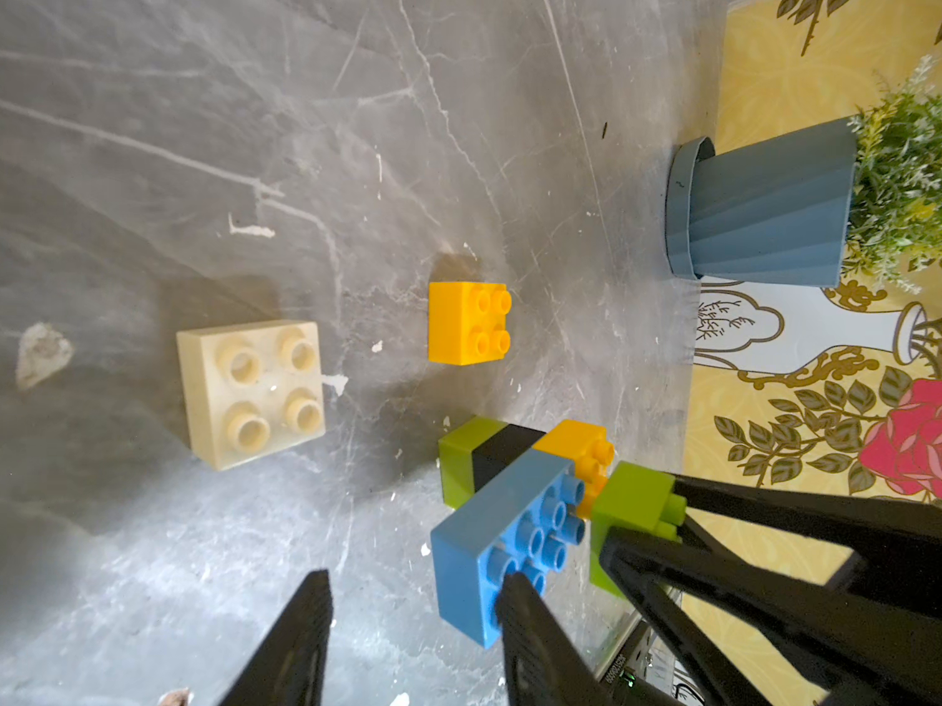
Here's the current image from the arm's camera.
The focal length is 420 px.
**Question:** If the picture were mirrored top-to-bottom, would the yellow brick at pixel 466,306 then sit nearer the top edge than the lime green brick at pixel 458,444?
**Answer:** No.

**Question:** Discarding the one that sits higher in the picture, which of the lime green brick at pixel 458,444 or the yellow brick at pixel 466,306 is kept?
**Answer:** The lime green brick.

